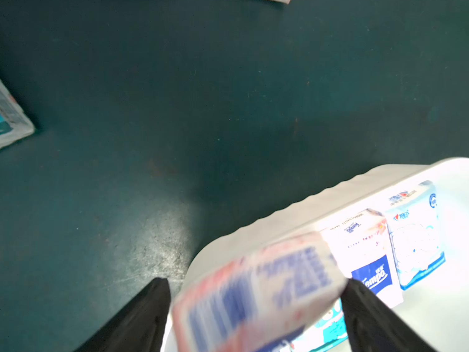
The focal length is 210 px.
Q1. How big is the gap between the gripper tips and the white plastic tray at (458,308)?
[A] 0.8 inches
[B] 7.6 inches
[C] 1.6 inches
[D] 3.5 inches
A1. [B]

